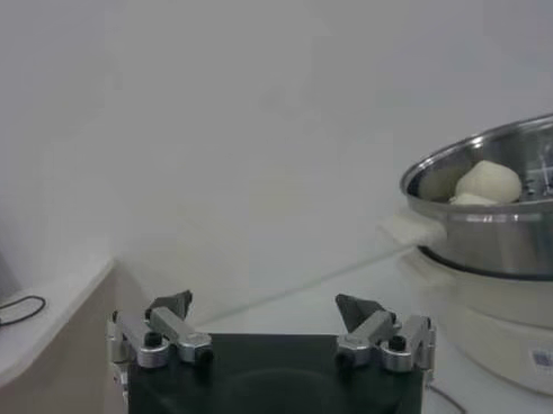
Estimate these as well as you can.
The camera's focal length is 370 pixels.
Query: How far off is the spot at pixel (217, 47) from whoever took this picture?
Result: Roughly 25.5 inches.
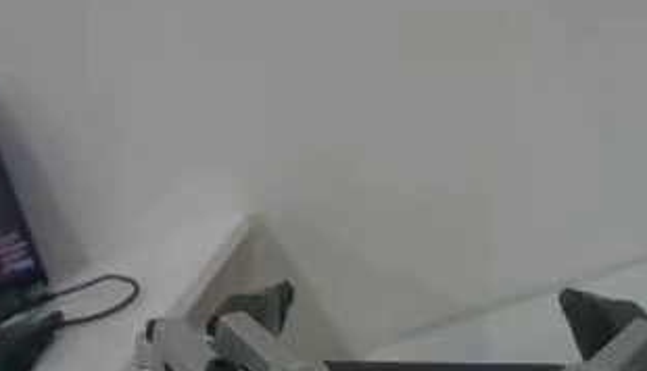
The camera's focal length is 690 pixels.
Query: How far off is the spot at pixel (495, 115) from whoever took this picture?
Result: Roughly 27.5 inches.
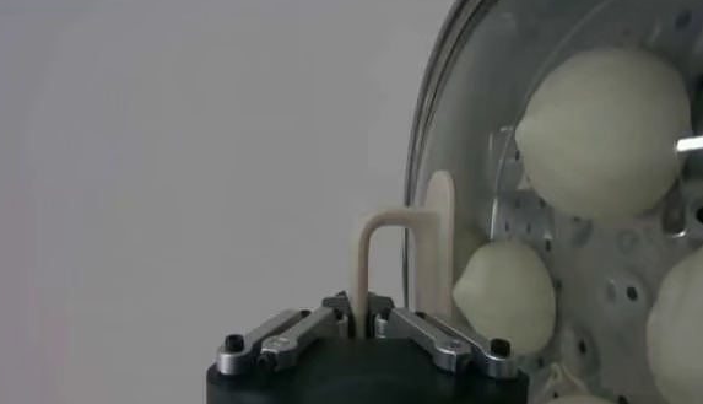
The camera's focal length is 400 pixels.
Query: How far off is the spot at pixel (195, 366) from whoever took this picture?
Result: Roughly 18.2 inches.
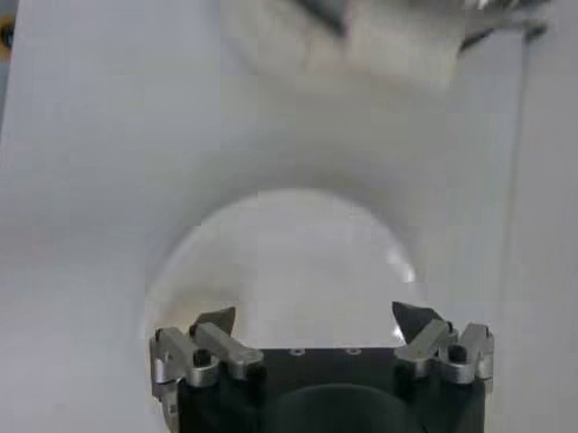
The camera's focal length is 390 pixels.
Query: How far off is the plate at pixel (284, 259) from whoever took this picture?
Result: Roughly 16.8 inches.
